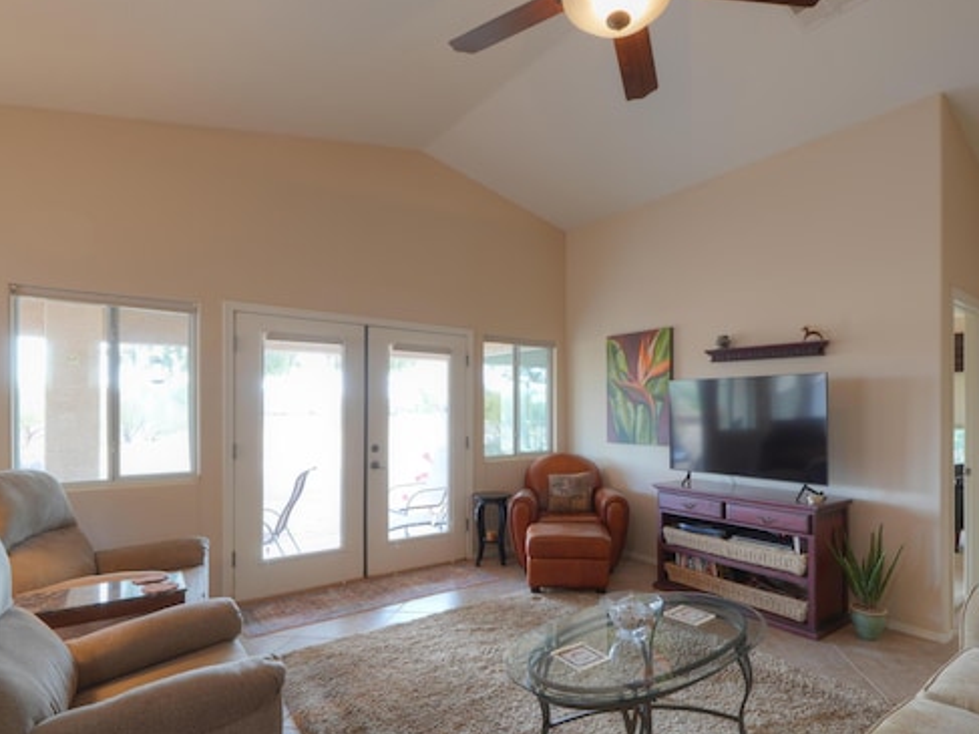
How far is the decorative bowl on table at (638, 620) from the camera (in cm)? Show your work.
Opposite edges: (607, 611), (662, 611)
Real size ≈ 22.8 cm
Apparent size = 662 - 607 = 55 px
Focal length ≈ 550 px
Distance = focal length * real size / apparent size = 550 * 22.8 / 55 = 228.0 cm
